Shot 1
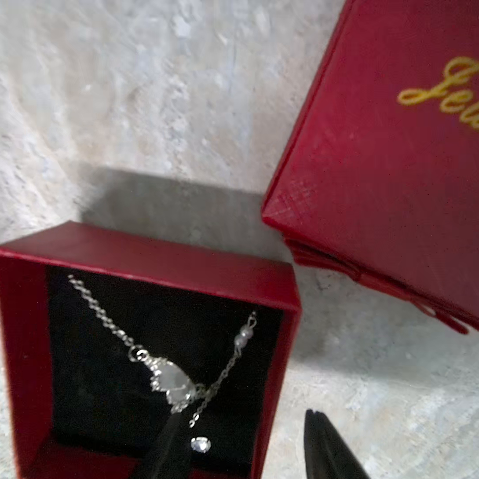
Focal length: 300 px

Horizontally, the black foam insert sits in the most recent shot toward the left.
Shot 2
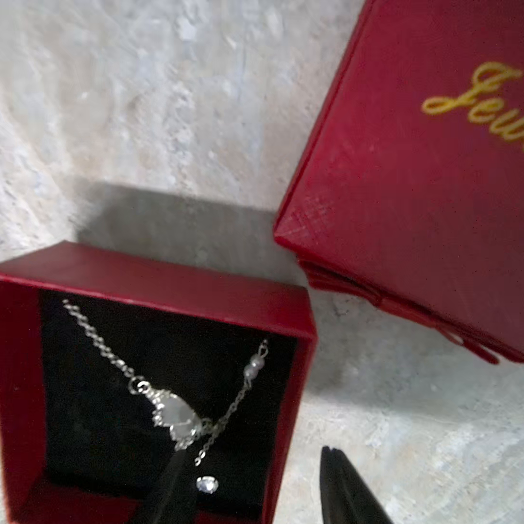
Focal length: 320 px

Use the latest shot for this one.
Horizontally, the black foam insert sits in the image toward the left.
